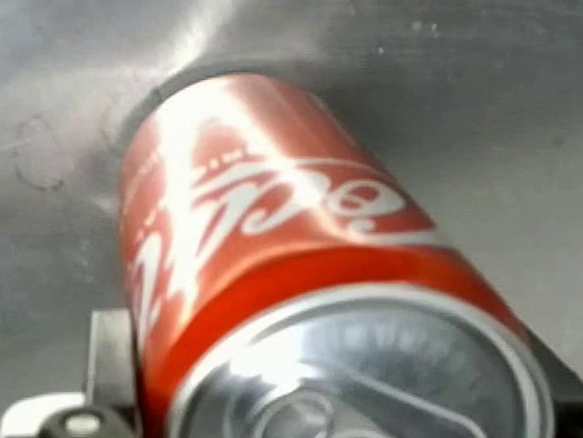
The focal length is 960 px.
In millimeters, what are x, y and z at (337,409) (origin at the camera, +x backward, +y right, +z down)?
(-140, 6, 27)

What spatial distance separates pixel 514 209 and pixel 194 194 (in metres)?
0.097

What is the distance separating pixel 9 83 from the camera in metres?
0.202

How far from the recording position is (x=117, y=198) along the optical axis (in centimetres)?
21.6

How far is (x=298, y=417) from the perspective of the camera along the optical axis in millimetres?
139

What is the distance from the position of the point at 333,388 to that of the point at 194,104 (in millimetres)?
81

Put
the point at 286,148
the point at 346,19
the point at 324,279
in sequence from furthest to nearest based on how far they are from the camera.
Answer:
1. the point at 346,19
2. the point at 286,148
3. the point at 324,279

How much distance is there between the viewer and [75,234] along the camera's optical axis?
21.7 centimetres

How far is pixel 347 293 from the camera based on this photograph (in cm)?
13.4

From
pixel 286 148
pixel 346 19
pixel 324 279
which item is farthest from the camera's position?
pixel 346 19

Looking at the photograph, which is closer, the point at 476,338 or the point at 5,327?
the point at 476,338

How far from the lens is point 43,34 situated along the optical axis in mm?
199

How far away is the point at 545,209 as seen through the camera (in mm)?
239

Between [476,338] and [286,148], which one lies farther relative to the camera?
[286,148]

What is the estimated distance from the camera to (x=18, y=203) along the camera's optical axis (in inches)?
8.35

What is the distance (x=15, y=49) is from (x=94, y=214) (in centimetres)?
4.1

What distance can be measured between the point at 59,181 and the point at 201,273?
0.255 feet

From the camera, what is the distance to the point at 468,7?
0.216 m

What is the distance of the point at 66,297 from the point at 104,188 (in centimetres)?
2.9

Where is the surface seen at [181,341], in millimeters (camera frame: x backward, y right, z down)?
(-139, -16, 18)

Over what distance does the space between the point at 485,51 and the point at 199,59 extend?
0.062 m

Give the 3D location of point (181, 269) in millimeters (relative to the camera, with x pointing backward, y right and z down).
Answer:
(-152, -18, 8)

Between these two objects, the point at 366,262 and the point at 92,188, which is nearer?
the point at 366,262
